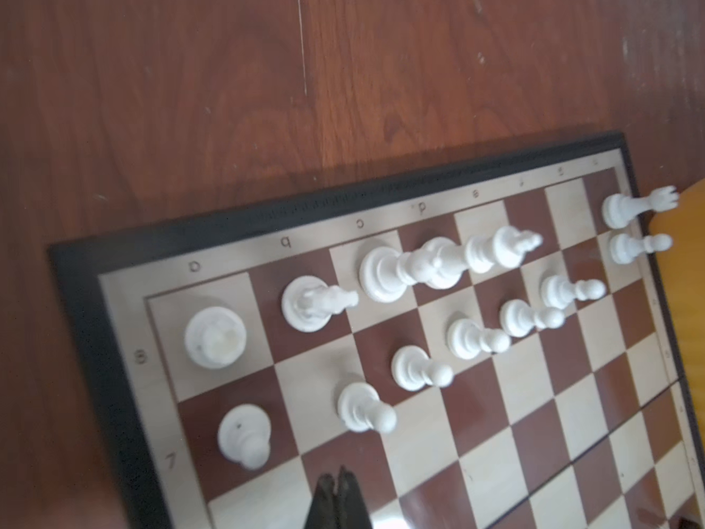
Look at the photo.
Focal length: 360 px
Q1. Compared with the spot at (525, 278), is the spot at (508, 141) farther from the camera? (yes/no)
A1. Yes

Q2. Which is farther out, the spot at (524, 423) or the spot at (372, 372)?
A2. The spot at (524, 423)

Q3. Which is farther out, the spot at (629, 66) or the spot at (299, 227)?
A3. The spot at (629, 66)

